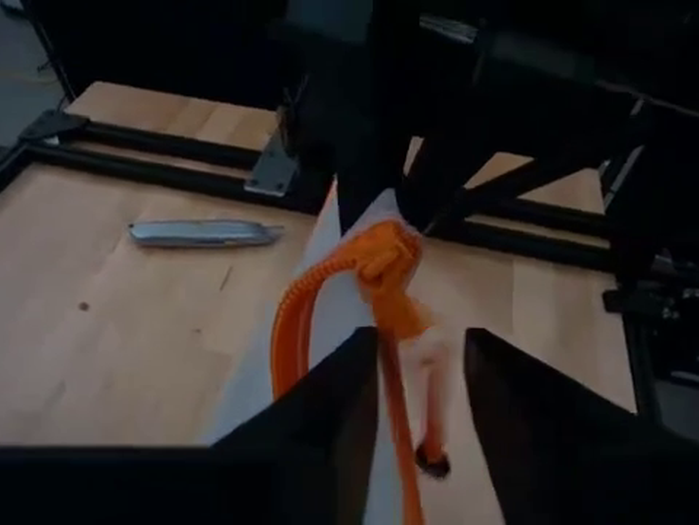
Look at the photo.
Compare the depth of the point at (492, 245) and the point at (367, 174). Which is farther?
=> That would be the point at (492, 245).
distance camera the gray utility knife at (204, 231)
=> Approximately 51.9cm.
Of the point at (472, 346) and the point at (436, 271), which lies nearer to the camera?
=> The point at (472, 346) is in front.
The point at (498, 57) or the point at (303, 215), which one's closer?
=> The point at (498, 57), by the look of it.
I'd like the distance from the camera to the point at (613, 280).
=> Around 50.7cm.
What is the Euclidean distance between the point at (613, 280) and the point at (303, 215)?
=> Somewhere around 36.1cm.
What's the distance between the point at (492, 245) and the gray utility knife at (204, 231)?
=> It's about 31.9cm.
